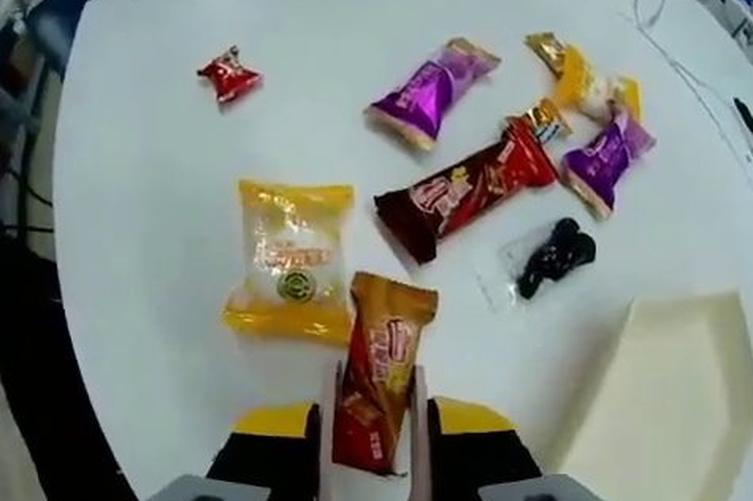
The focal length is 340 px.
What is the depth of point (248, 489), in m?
0.05
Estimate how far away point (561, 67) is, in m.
0.18
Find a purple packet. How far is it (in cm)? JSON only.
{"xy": [427, 95], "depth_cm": 15.9}
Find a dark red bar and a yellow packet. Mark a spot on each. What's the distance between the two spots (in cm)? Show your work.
Dark red bar: pixel (466, 191), depth ~ 14.6 cm
Yellow packet: pixel (286, 257), depth ~ 13.0 cm
Gap in the image plane ~ 8.2 cm
Depth gap = 14.6 - 13.0 = 1.6 cm
Distance = sqrt(gap in the image plane**2 + depth gap**2) = sqrt(8.2**2 + 1.6**2) = 8.4 cm
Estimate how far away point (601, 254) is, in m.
0.15
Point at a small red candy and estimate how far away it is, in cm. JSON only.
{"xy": [227, 75], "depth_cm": 17.0}
